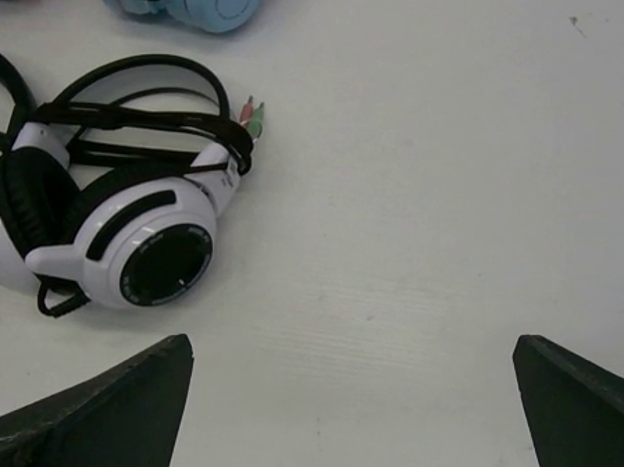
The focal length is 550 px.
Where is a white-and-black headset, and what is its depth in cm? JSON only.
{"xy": [127, 241], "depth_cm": 31.7}
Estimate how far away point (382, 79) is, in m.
0.467
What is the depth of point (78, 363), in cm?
38.0
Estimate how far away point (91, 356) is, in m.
0.382
